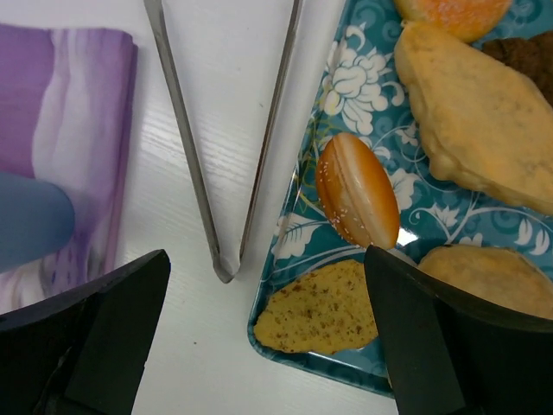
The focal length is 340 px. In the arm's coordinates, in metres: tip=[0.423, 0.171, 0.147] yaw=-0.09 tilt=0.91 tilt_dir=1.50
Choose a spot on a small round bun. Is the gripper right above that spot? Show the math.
Small round bun: pixel (354, 186)
Spot straight below the gripper: (275, 240)
Error right in the picture ≈ 0.050 m
Error up in the picture ≈ 0.035 m
Picture right, in the arm's axes = (cos(yaw), sin(yaw)) = (cos(-0.09), sin(-0.09)) = (0.996, -0.090)
Picture up, in the arm's axes = (-sin(yaw), cos(yaw)) = (0.090, 0.996)
Move = error right * picture right + error up * picture up = 0.050 * (0.996, -0.090) + 0.035 * (0.090, 0.996) = (0.053, 0.030) m
Goal = tip + move = (0.423, 0.171) + (0.053, 0.030) = (0.476, 0.201) m
Distance to move = sqrt(0.053^2 + 0.030^2) = 0.061 m
Lined up (within 0.02 m)? 0.061 >= 0.02, so no
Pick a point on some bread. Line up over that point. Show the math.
Bread: pixel (485, 117)
Spot straight below the gripper: (275, 240)
Error right in the picture ≈ 0.131 m
Error up in the picture ≈ 0.076 m
Picture right, in the arm's axes = (cos(yaw), sin(yaw)) = (cos(-0.09), sin(-0.09)) = (0.996, -0.090)
Picture up, in the arm's axes = (-sin(yaw), cos(yaw)) = (0.090, 0.996)
Move = error right * picture right + error up * picture up = 0.131 * (0.996, -0.090) + 0.076 * (0.090, 0.996) = (0.137, 0.064) m
Goal = tip + move = (0.423, 0.171) + (0.137, 0.064) = (0.560, 0.235) m
Distance to move = sqrt(0.137^2 + 0.064^2) = 0.151 m
Lined up to begin with (within 0.02 m)? 0.151 >= 0.02, so no
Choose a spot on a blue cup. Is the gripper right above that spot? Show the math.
Blue cup: pixel (37, 213)
Spot straight below the gripper: (275, 240)
Error right in the picture ≈ -0.155 m
Error up in the picture ≈ 0.020 m
Picture right, in the arm's axes = (cos(yaw), sin(yaw)) = (cos(-0.09), sin(-0.09)) = (0.996, -0.090)
Picture up, in the arm's axes = (-sin(yaw), cos(yaw)) = (0.090, 0.996)
Move = error right * picture right + error up * picture up = -0.155 * (0.996, -0.090) + 0.020 * (0.090, 0.996) = (-0.153, 0.034) m
Goal = tip + move = (0.423, 0.171) + (-0.153, 0.034) = (0.270, 0.205) m
Distance to move = sqrt((-0.153)^2 + 0.034^2) = 0.157 m
Lined up (within 0.02 m)? 0.157 >= 0.02, so no
